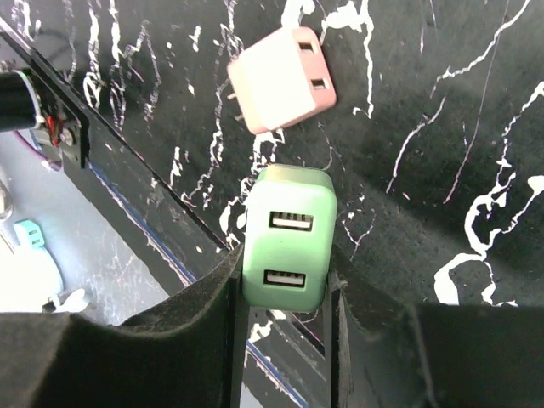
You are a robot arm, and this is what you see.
Measured across, the pink plug seen at (282, 78) comes to 4.9 cm.
Relative to the camera, the mint-green plug seen at (289, 246) sits at a depth of 11.3 cm.
The scene depth at the pink plug seen at (282, 78) is 17.5 cm.
